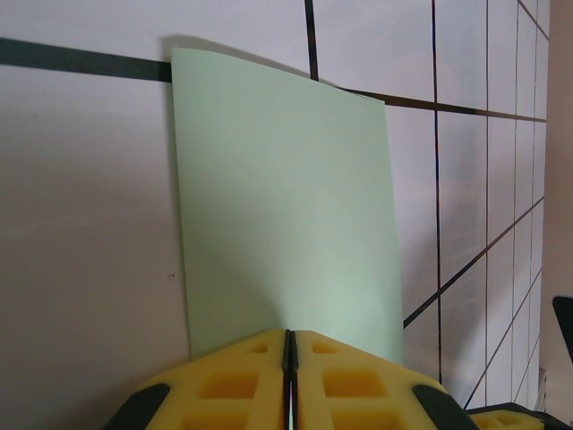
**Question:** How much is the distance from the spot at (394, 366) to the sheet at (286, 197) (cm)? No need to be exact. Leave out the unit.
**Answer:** 5

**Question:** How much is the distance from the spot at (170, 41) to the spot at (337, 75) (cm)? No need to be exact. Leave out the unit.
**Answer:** 6

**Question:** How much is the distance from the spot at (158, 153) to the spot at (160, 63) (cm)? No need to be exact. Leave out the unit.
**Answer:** 2

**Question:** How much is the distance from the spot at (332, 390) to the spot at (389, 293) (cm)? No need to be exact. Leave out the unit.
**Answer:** 9

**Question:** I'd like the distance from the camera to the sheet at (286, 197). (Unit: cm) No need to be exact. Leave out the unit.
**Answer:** 10

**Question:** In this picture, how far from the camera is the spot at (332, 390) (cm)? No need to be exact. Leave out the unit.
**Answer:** 7

